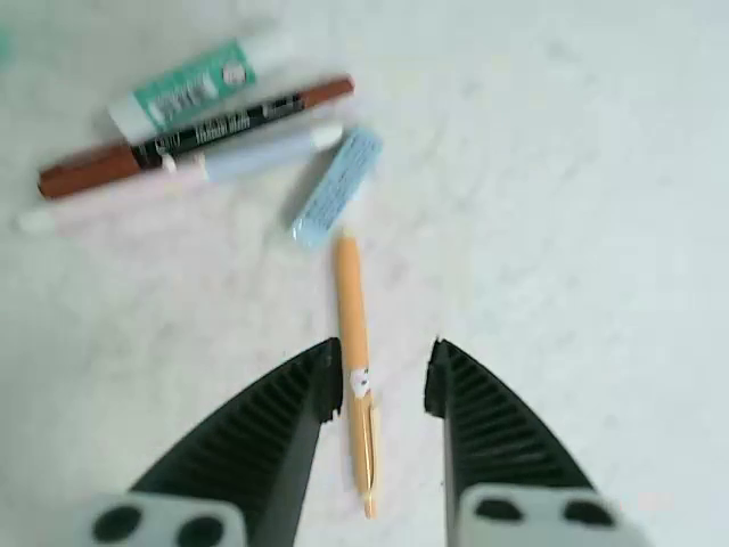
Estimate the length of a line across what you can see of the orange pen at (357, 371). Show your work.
Actual size ~ 14.3 cm
Edges: (343, 228), (372, 517)
Size in pixels = sqrt((372 - 343)**2 + (517 - 228)**2) = 290 px
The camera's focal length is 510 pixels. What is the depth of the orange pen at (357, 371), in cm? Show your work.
Distance from the camera = focal length * actual size / size in pixels = 510 * 14.3 / 290 = 25.1 cm
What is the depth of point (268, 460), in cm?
9.1
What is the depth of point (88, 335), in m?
0.231
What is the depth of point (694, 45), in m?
0.263
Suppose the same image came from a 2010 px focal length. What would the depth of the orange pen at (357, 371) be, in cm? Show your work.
Distance from the camera = focal length * actual size / size in pixels = 2010 * 14.3 / 290 = 99.1 cm
